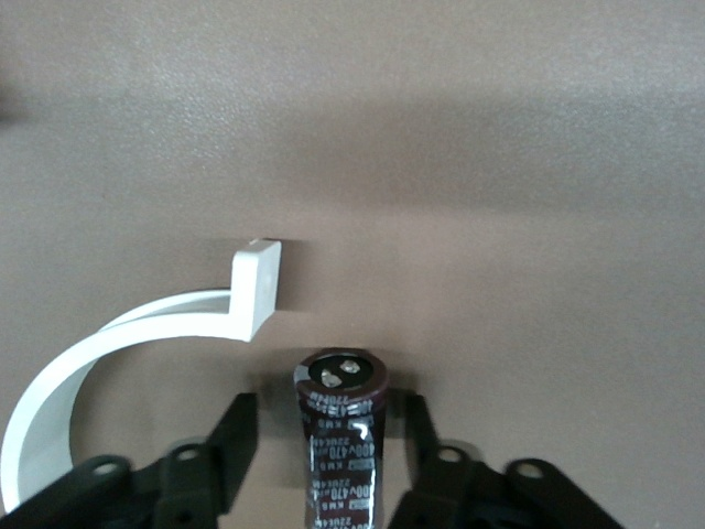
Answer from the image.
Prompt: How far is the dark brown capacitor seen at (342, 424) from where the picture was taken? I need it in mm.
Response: The dark brown capacitor seen at (342, 424) is at a depth of 127 mm.

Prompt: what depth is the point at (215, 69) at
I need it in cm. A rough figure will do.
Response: Seen from the camera, the point at (215, 69) lies at a depth of 12 cm.

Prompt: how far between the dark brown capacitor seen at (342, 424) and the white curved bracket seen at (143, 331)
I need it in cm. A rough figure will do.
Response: The distance separating the dark brown capacitor seen at (342, 424) and the white curved bracket seen at (143, 331) is roughly 6 cm.

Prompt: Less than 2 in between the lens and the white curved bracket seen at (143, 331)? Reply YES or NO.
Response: NO

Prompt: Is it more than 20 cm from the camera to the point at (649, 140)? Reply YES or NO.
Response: NO

